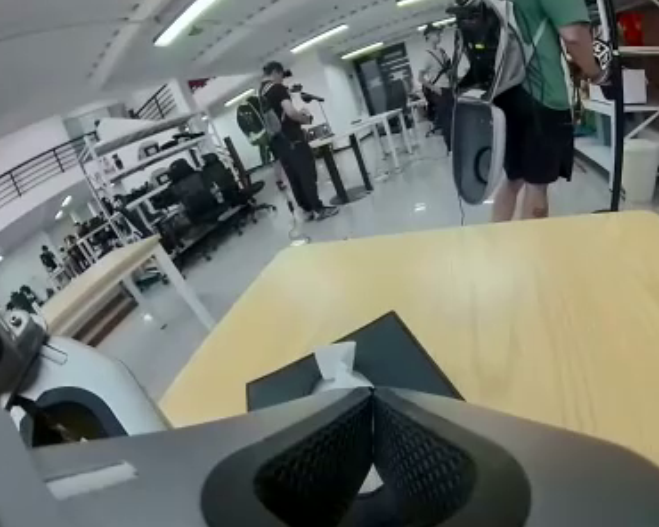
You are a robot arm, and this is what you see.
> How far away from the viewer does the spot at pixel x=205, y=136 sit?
391 centimeters
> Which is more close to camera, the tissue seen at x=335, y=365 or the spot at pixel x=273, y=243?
The tissue seen at x=335, y=365
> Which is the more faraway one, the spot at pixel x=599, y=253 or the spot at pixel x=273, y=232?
The spot at pixel x=273, y=232
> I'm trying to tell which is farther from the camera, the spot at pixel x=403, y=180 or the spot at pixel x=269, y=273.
The spot at pixel x=403, y=180
